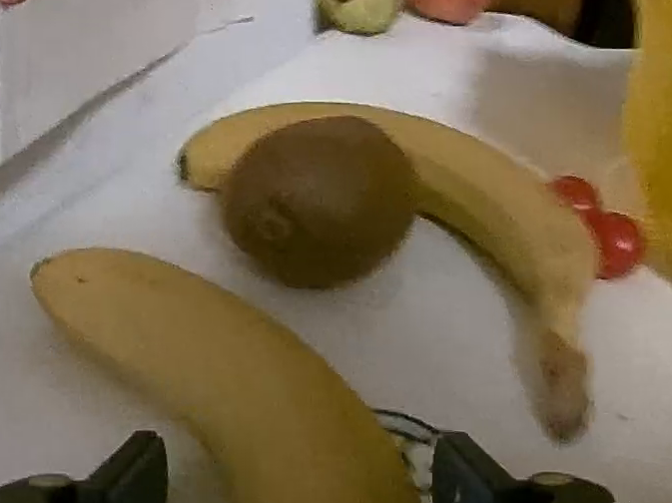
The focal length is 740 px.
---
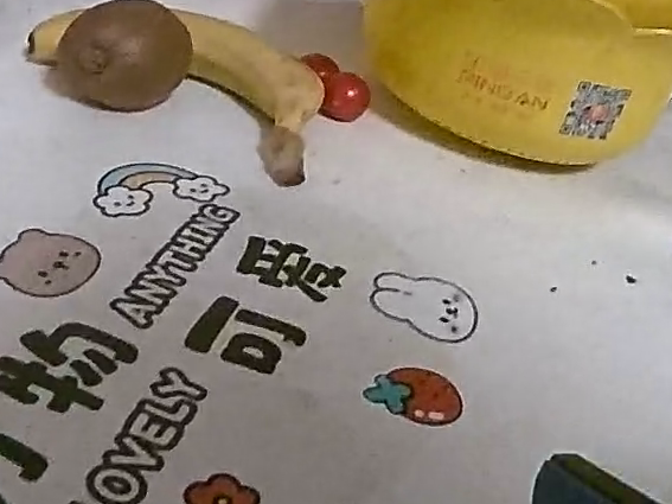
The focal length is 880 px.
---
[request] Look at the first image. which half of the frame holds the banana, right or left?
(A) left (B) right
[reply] B
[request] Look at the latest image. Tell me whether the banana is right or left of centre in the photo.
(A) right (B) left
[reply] B
